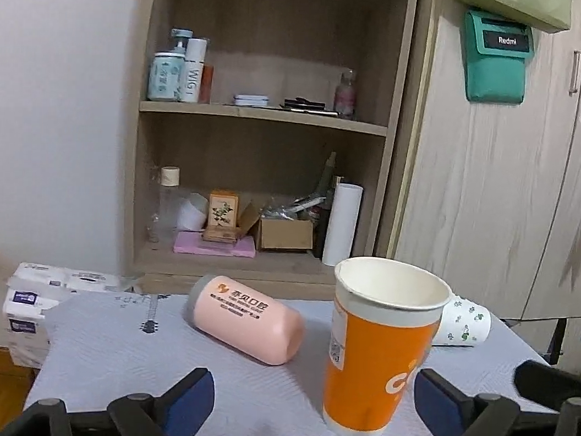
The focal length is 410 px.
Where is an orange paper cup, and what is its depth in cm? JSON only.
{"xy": [379, 350], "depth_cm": 27.7}
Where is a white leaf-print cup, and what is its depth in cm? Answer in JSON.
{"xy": [465, 325], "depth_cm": 45.9}
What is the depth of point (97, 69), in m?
0.87
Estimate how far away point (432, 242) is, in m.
0.78
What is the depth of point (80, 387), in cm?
30.9
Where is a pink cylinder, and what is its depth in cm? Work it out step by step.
Location: (247, 320)
Edge pixels: (190, 292), (299, 347)
Apparent span = √((299 - 190)² + (347 - 292)²) = 122 px
True span ≈ 12.5 cm
Depth = focal length × true span / apparent span = 410 × 12.5 / 122 = 42.0 cm
